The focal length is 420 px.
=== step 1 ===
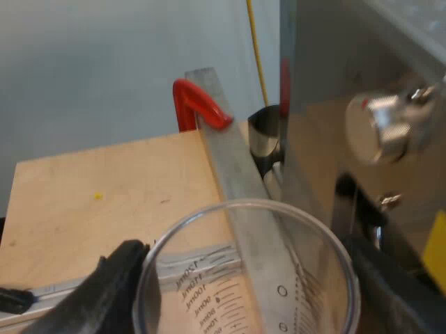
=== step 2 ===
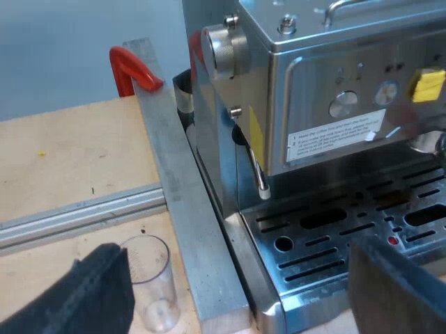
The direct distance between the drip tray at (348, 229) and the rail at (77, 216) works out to 323 mm.
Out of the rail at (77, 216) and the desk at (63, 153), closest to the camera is the rail.
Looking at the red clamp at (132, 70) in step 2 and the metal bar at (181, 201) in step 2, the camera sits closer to the metal bar.
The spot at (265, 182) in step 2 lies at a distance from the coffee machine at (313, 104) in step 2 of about 213 mm.
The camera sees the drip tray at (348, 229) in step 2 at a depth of 462 mm.
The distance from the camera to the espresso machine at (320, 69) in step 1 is 297 mm.
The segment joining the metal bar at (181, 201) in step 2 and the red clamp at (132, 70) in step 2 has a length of 282 mm.
